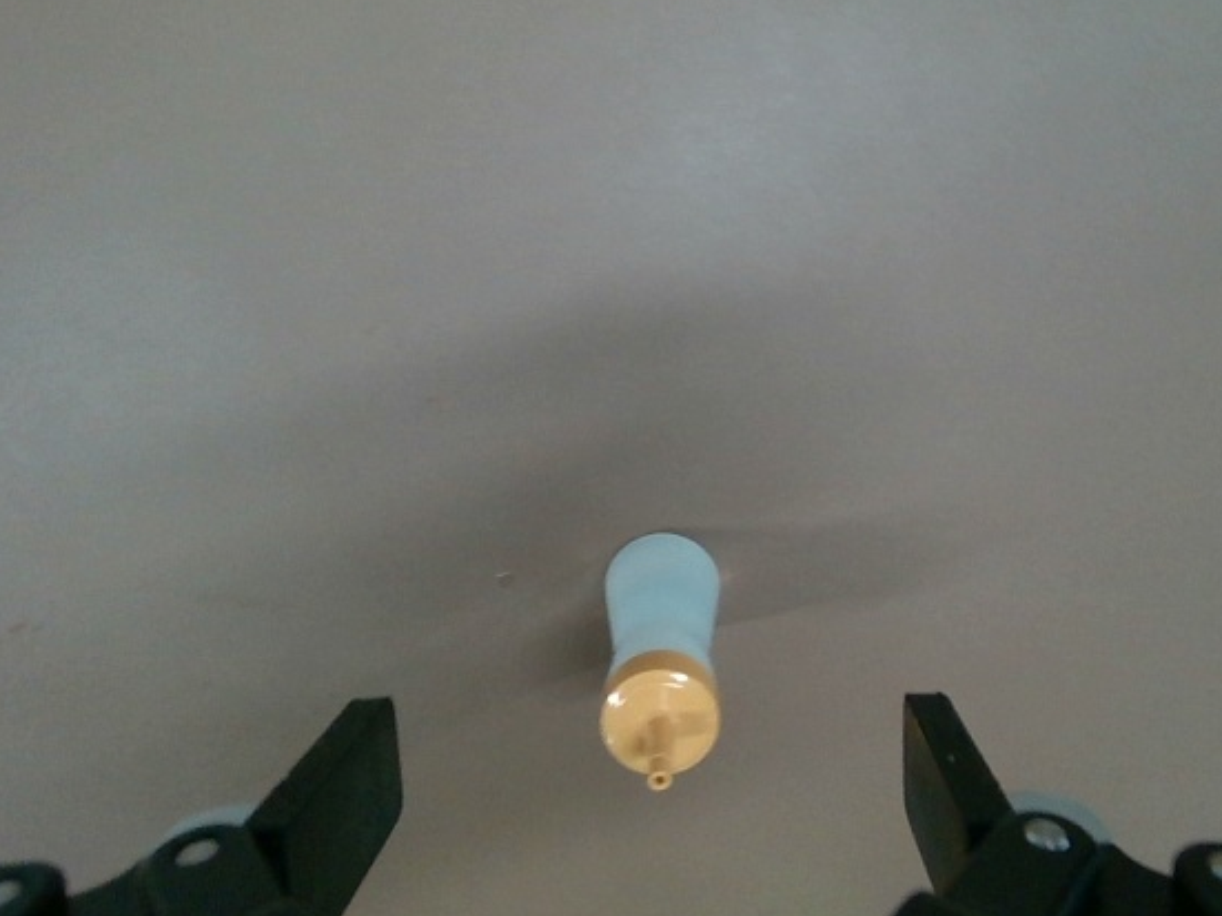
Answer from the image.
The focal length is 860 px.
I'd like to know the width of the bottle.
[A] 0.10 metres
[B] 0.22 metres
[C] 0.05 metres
C
